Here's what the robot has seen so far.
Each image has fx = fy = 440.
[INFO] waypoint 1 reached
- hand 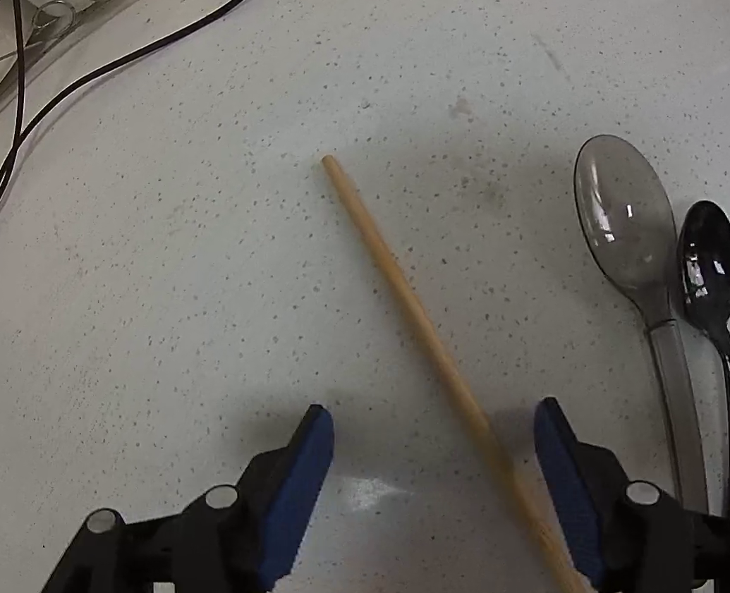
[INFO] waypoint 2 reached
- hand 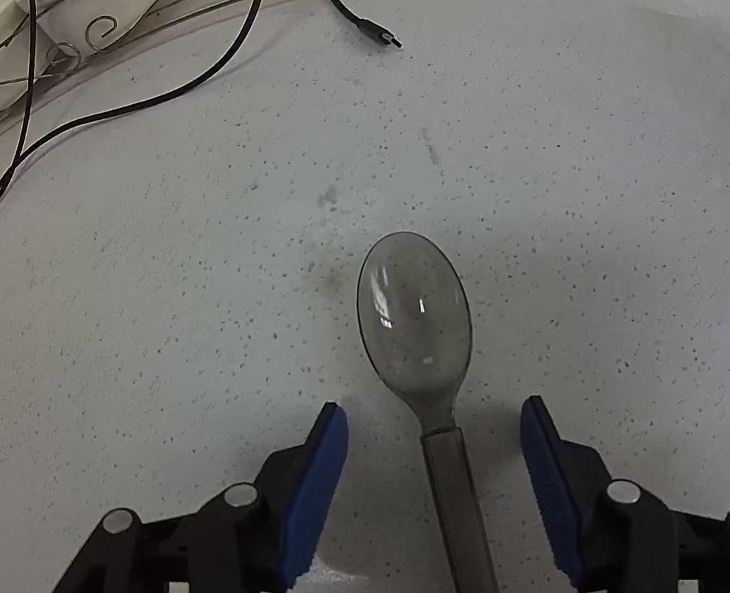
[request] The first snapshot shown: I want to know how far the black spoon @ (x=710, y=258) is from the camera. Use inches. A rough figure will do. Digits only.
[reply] 4
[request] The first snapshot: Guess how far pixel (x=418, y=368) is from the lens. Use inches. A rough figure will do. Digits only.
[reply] 5
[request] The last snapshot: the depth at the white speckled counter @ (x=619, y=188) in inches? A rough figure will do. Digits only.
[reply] 6
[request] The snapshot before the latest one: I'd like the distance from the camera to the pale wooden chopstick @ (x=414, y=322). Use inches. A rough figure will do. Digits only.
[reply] 5
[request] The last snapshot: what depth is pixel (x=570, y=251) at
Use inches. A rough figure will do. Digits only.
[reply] 5
